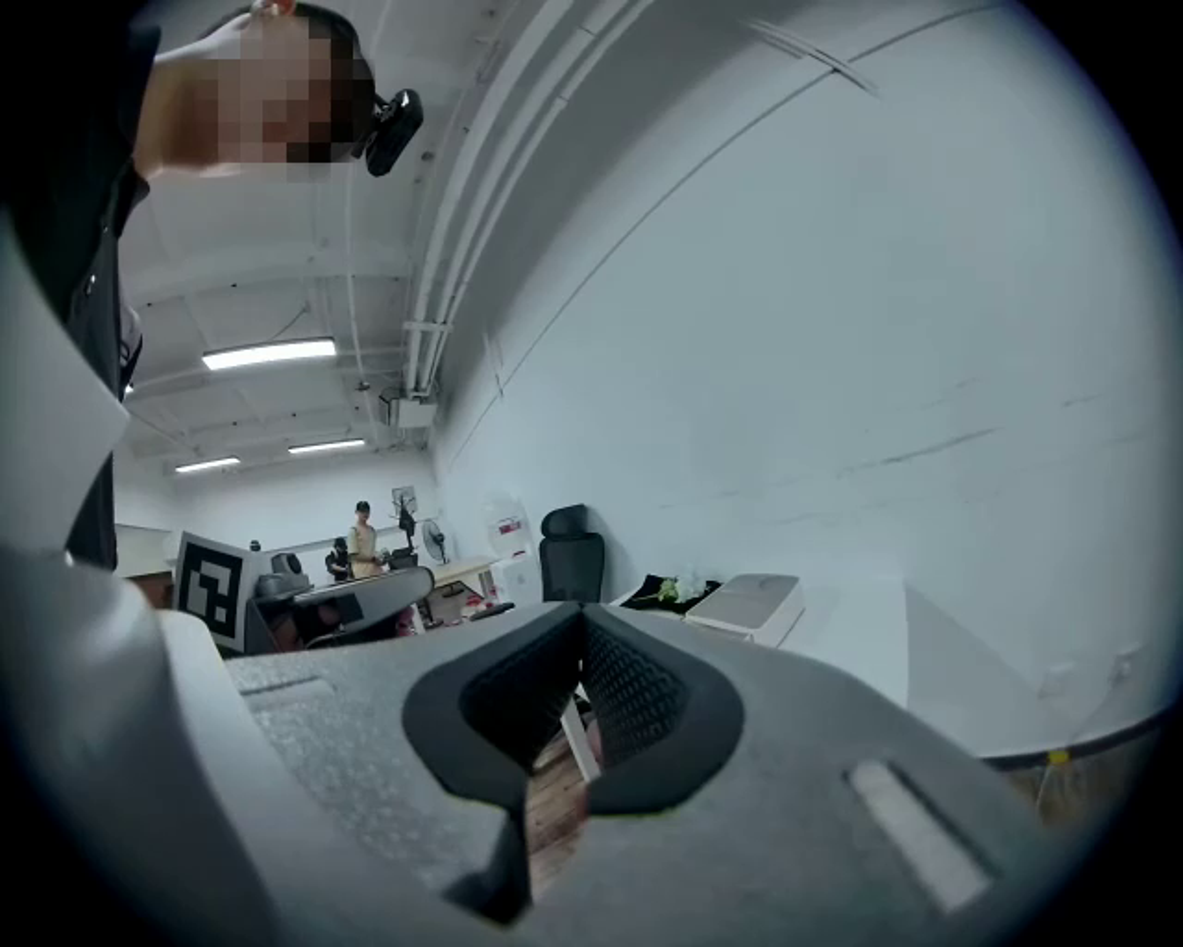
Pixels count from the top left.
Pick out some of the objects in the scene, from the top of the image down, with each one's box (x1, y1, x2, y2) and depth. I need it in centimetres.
black office chair: [540, 505, 606, 603]; 136.9 cm
standing fan: [421, 520, 449, 564]; 442.7 cm
white box: [488, 553, 543, 607]; 184.4 cm
white box: [686, 573, 804, 647]; 52.2 cm

